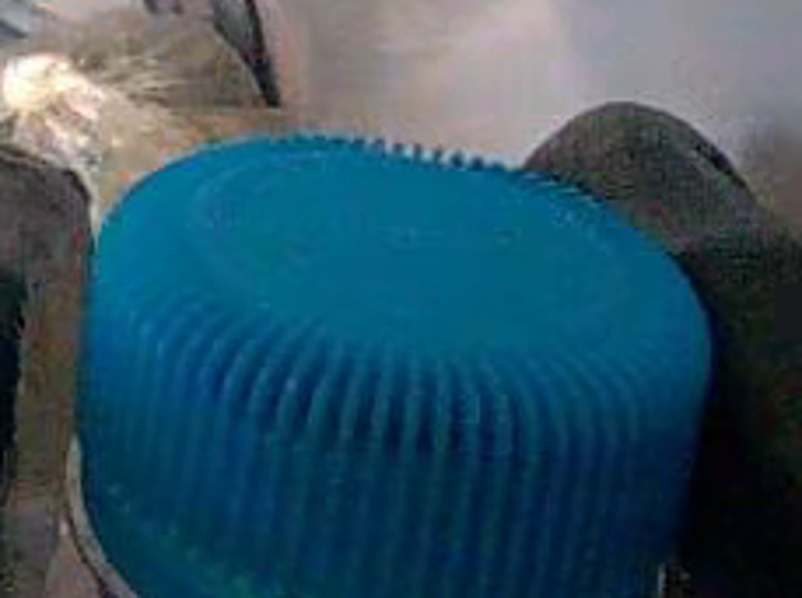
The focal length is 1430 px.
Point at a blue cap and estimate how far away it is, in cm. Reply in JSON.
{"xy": [390, 414], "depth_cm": 6.5}
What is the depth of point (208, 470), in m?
0.069
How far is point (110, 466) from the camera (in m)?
0.075
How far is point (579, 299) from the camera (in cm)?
7.1
